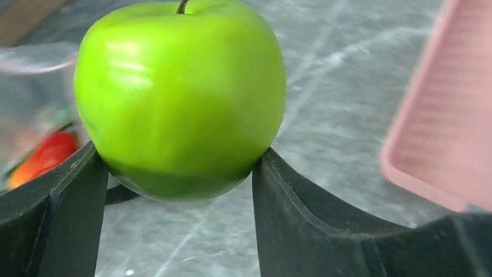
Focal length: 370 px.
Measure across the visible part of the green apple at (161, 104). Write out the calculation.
Physical span ≈ 6.6 cm
Opposite edges: (87, 131), (283, 62)
Apparent span = √((283 - 87)² + (131 - 62)²) = 208 px
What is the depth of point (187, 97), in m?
0.10
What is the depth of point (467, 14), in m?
0.39
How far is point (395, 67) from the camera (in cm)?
39.4
